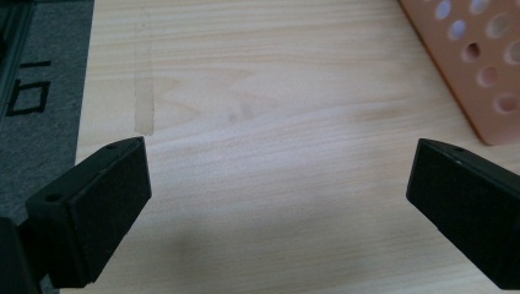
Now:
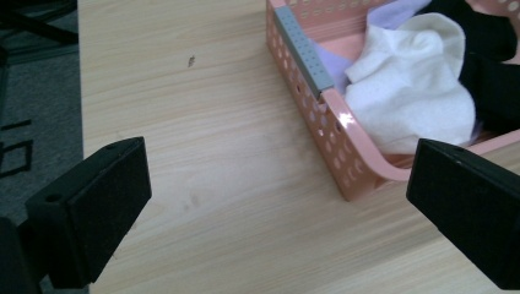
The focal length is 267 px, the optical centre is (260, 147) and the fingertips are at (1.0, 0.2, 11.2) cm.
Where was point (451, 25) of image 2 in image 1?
out of view
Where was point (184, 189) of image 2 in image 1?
[231, 92]
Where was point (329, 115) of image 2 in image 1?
out of view
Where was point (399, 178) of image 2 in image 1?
out of view
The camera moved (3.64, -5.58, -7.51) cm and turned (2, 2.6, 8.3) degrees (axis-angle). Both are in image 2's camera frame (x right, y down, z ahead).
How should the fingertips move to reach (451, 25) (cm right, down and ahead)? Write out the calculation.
Match in image 1: out of view, so can't triangulate
Depth ≈ 23.3 cm
Right of the camera ≈ 16.9 cm
Down from the camera ≈ -10.8 cm
From the fingertips = (right, down, depth) - fingertips = (16.9, -10.8, 23.3) - (1.0, 0.2, 11.2) = (15.9, -11.0, 12.1) cm
Between the fingers? no
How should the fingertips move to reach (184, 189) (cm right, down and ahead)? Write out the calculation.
Match in image 1: (231, 92)
Lens distortion: small
Corrected for the turn = (231, 92) rotated by (-2, -2.6, -8.3) degrees = (212, 107)
Shift in y = 107 - 189 = -82 px
Pixels from centre = 107 - 147 = -40 px
Depth = (focal length · move down - pixels from centre · move ahead) / shift = (267 · (-5.58) - (-40) · (-7.51)) / (-82) = (-1489.86 - 300.4) / (-82) = -1790.26 / (-82) = 21.8 cm
Right of the camera = (x - centre x) · depth / focal length = (184 - 260) · 21.8 / 267 = -6.2 cm
Down from the camera = (y - centre y) · depth / focal length = (189 - 147) · 21.8 / 267 = 3.4 cm
From the fingertips = (right, down, depth) - fingertips = (-6.2, 3.4, 21.8) - (1.0, 0.2, 11.2) = (-7.2, 3.2, 10.6) cm
Between the fingers? no
